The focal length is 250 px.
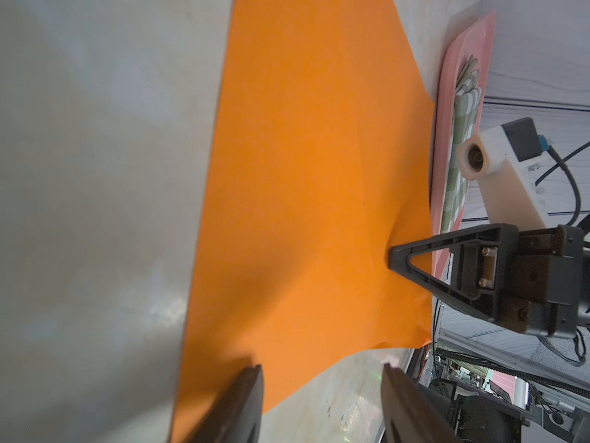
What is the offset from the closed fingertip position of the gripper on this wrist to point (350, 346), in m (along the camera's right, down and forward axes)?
(0.027, 0.017, 0.053)

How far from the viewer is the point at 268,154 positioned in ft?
0.243

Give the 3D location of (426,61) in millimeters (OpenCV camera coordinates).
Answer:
(88, -100, 164)

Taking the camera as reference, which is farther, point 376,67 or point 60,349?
point 376,67

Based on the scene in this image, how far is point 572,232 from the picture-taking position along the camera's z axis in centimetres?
13.5

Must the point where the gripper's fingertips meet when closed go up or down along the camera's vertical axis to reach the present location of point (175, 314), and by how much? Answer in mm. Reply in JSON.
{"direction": "up", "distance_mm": 33}

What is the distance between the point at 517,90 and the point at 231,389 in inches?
19.20

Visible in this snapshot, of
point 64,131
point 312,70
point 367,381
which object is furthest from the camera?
point 367,381

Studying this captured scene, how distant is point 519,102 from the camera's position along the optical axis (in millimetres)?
347

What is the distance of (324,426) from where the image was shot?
149 millimetres

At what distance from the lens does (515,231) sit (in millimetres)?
154

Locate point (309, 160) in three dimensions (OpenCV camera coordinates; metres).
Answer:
(0.005, -0.020, 0.088)

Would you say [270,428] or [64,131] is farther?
[270,428]

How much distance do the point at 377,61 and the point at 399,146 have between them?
5.0cm

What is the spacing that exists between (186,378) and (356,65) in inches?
4.56

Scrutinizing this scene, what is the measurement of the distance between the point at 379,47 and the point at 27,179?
0.127 meters

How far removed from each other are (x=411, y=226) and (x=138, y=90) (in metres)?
0.188

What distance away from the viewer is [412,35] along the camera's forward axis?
0.461 ft

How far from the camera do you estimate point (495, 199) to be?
18.9cm

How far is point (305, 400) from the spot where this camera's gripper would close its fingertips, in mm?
39

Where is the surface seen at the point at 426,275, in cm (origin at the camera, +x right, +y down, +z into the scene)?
(9.2, 3.5, 16.5)

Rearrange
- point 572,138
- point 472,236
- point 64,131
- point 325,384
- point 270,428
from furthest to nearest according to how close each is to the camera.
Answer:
1. point 572,138
2. point 472,236
3. point 325,384
4. point 270,428
5. point 64,131

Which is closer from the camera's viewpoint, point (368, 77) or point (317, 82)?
point (317, 82)

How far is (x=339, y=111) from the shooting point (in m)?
0.097

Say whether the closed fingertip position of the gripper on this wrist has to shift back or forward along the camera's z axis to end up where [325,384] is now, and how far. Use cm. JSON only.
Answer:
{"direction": "forward", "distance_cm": 4.0}

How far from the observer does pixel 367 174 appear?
0.123m

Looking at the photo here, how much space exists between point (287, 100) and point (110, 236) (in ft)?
0.183
